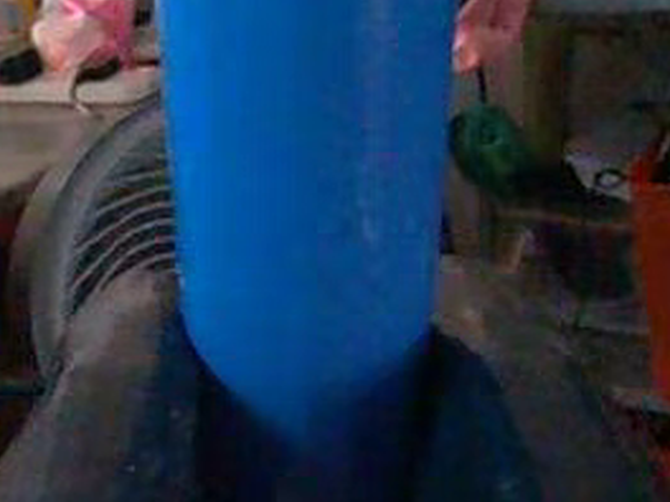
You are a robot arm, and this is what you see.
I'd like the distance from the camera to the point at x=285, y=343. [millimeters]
about 73 millimeters
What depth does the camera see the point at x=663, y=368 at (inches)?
about 35.5 inches
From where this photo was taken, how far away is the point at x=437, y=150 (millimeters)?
about 74 millimeters
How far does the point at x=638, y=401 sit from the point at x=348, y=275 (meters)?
about 0.912 meters
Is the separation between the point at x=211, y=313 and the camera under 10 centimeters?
yes
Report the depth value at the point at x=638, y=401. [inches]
about 36.7 inches
